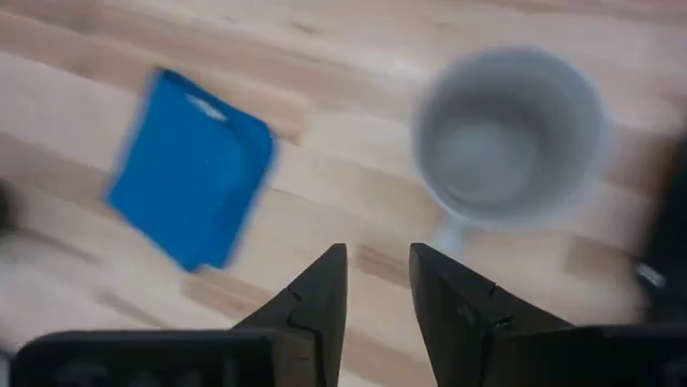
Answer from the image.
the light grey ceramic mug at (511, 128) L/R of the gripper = right
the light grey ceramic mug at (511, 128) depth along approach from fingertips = 18.2 cm
